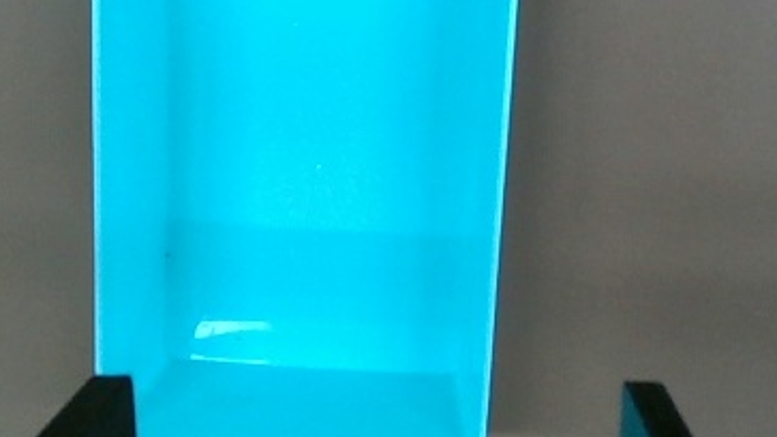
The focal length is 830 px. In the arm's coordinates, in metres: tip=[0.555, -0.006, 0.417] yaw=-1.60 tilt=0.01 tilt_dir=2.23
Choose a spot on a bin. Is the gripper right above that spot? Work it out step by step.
Bin: at (305, 202)
Going straight down, the gripper lands at: (424, 116)
Gap right in the image ≈ -0.080 m
Gap up in the image ≈ -0.058 m
Image right, in the arm's axes = (cos(yaw), sin(yaw)) = (cos(-1.60), sin(-1.60)) = (-0.029, -1.000)
Image up, in the arm's axes = (-sin(yaw), cos(yaw)) = (1.000, -0.029)
Move = gap right * image right + gap up * image up = -0.080 * (-0.029, -1.000) + (-0.058) * (1.000, -0.029) = (-0.056, 0.082) m
Goal = tip + move = (0.555, -0.006) + (-0.056, 0.082) = (0.499, 0.076) m
Length of the move = sqrt((-0.056)^2 + 0.082^2) = 0.099 m
Lined up (within 0.02 m)? 0.099 >= 0.02, so no
